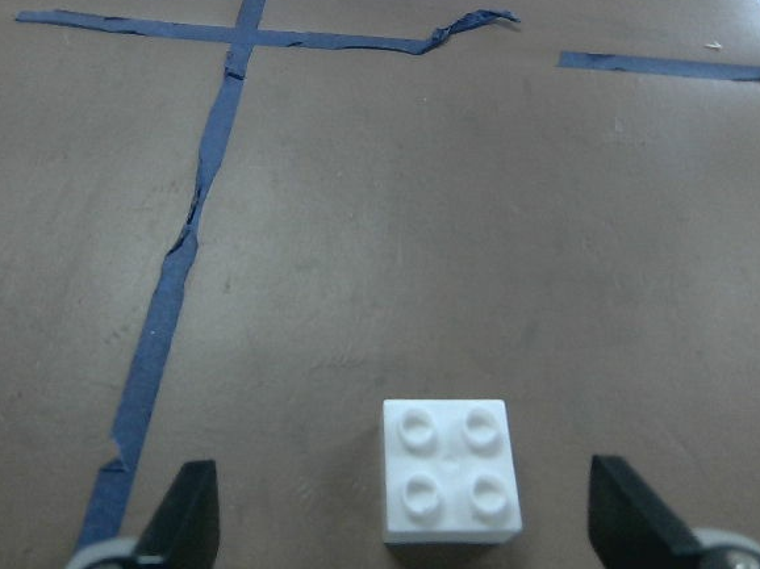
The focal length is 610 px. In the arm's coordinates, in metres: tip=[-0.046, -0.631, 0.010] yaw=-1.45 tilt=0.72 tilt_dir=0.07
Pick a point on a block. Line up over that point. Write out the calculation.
Block: at (450, 476)
Going straight down, the gripper lands at: (400, 473)
Offset right in the picture ≈ 0.012 m
Offset up in the picture ≈ -0.003 m
Picture right, in the arm's axes = (cos(yaw), sin(yaw)) = (cos(-1.45), sin(-1.45)) = (0.121, -0.993)
Picture up, in the arm's axes = (-sin(yaw), cos(yaw)) = (0.993, 0.121)
Move = offset right × picture right + offset up × picture up = 0.012 × (0.121, -0.993) + (-0.003) × (0.993, 0.121) = (-0.002, -0.012) m
New position = tip + move = (-0.046, -0.631) + (-0.002, -0.012) = (-0.048, -0.643) m
Distance to move = √((-0.002)² + (-0.012)²) = 0.012 m
Lined up before moving (within 0.02 m)? 0.012 < 0.02, so yes
